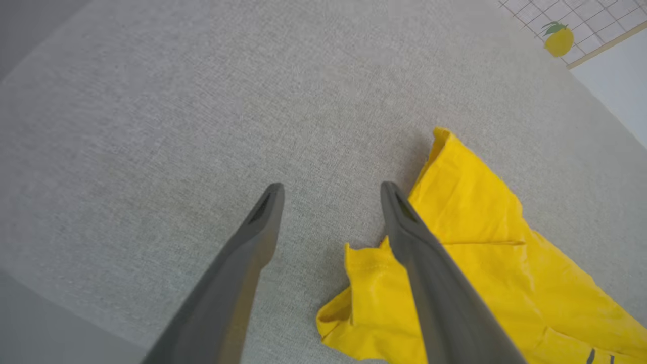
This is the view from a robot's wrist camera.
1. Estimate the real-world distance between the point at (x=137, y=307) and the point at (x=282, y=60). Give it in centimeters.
18.7 cm
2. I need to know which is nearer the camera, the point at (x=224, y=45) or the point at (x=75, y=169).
the point at (x=75, y=169)
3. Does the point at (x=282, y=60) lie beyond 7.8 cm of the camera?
yes
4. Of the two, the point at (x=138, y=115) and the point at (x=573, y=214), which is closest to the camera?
the point at (x=138, y=115)
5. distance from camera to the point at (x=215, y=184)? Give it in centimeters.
15.6 cm
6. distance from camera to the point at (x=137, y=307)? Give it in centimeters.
13.7 cm
